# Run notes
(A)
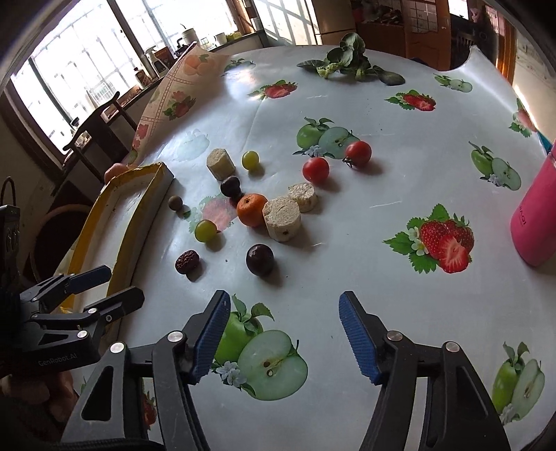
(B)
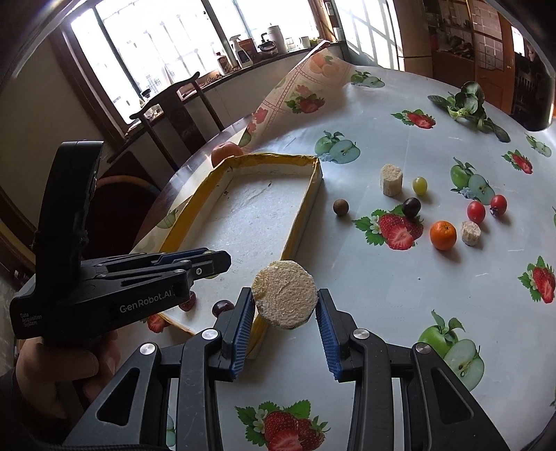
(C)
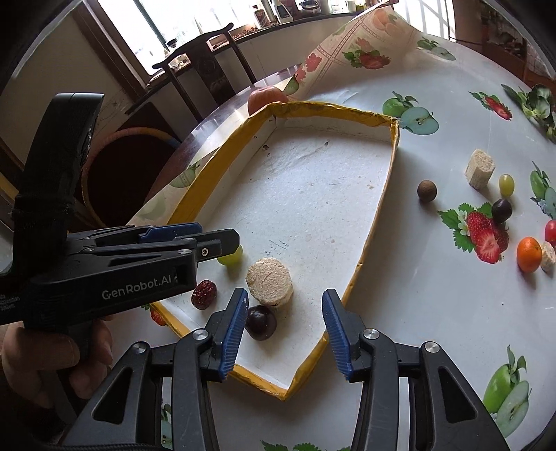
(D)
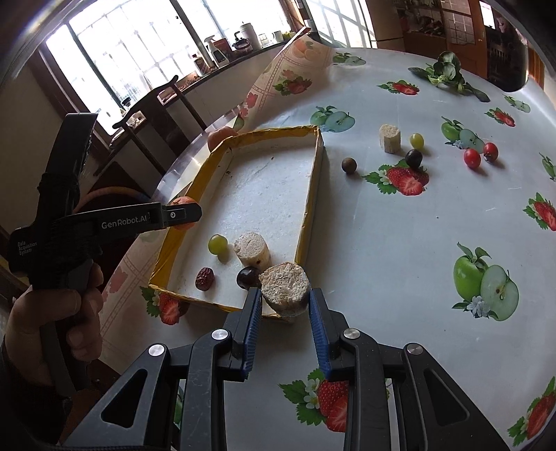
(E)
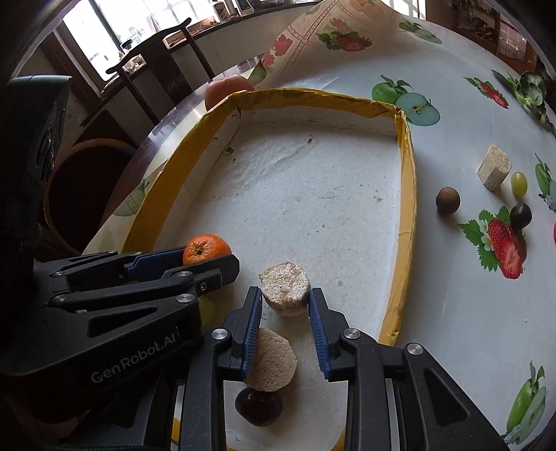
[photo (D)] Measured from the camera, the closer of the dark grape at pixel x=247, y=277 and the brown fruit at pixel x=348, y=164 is the dark grape.
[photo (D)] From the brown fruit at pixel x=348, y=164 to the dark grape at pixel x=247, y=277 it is 0.192 m.
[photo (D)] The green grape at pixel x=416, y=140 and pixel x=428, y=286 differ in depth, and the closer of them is pixel x=428, y=286.
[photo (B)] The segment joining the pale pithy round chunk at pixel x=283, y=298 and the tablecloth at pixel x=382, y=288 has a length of 0.147 m.
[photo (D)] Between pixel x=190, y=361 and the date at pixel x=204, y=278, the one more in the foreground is pixel x=190, y=361.
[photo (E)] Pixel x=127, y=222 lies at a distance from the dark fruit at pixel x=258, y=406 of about 0.207 m.
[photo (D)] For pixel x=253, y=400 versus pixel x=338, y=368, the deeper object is pixel x=253, y=400.
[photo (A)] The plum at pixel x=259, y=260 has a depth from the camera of 0.184 m.
